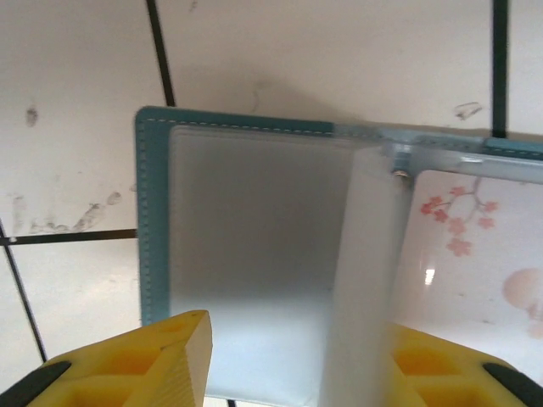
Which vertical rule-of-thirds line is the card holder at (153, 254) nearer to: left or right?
Left
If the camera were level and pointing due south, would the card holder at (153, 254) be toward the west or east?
East
